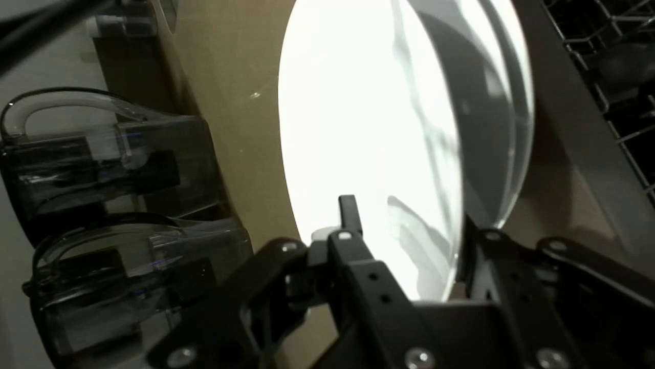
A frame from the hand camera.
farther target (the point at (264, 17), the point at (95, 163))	the point at (95, 163)
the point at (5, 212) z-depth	57.7 cm
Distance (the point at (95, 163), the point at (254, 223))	22.9 cm
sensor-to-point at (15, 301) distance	54.7 cm
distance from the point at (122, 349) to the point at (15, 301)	21.7 cm
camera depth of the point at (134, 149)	53.2 cm
